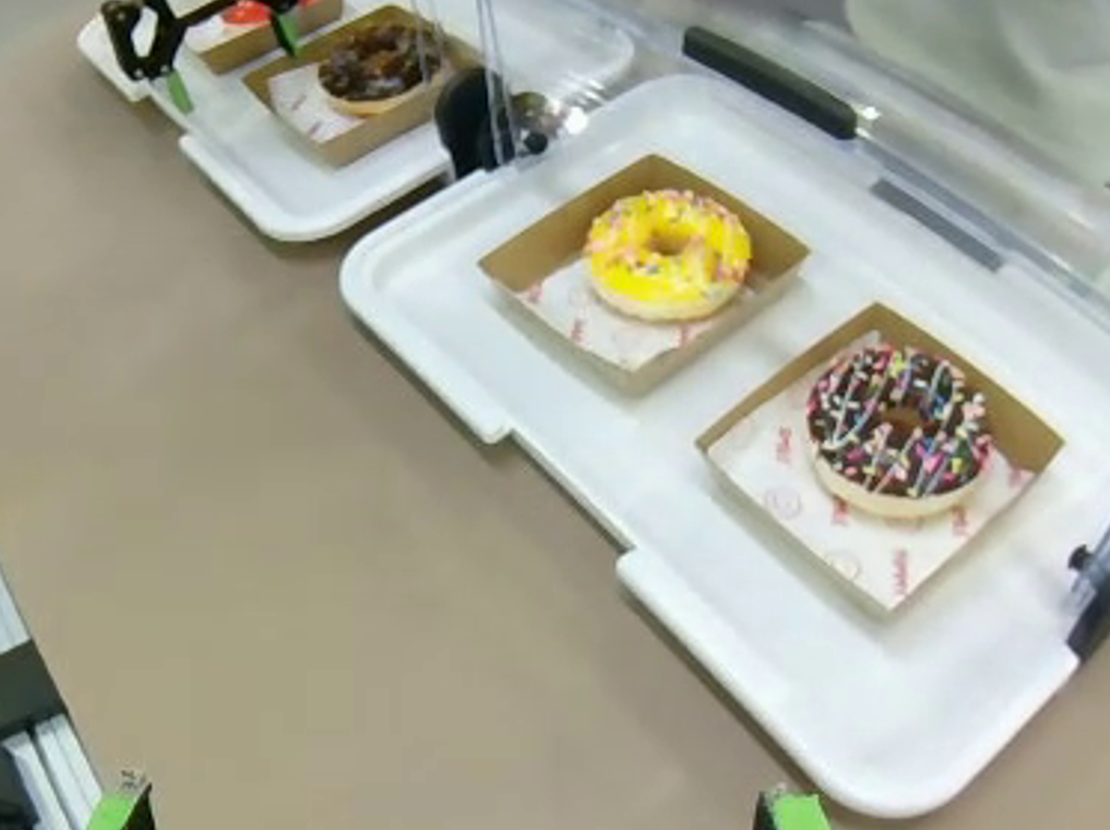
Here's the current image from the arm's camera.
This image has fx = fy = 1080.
> How far should the jaws open to grab the yellow donut near (671, 257)? Tell me briefly.
Something like 9.3 cm.
> Which of these is closer to the viewer: the cardboard box near (873, 557) or the yellow donut near (671, 257)? Tell me briefly.
The closer one is the cardboard box.
> what's the real distance the yellow donut near (671, 257) to the cardboard box near (873, 557)
Tell me briefly.
Roughly 20.6 cm in a straight line.
